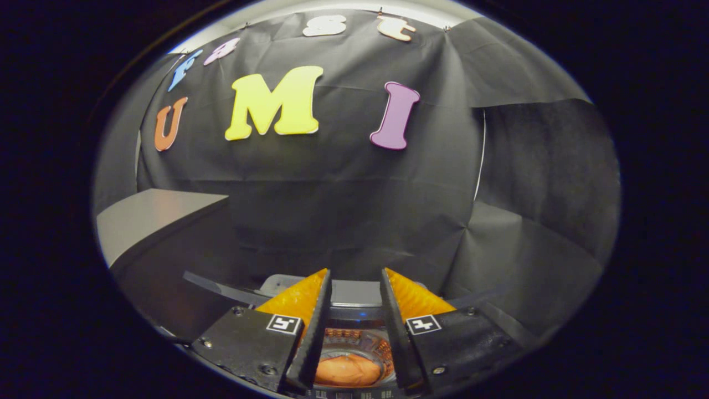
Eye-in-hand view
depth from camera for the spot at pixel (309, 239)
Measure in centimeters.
The spot at pixel (309, 239) sits about 53.3 cm away.
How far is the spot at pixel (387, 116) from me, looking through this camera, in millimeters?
Its depth is about 434 mm.
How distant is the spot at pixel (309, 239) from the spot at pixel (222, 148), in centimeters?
Approximately 45.0 cm.
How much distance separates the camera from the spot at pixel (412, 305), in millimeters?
84 mm from the camera.
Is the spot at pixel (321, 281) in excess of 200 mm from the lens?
No
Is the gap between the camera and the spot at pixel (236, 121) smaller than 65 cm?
Yes
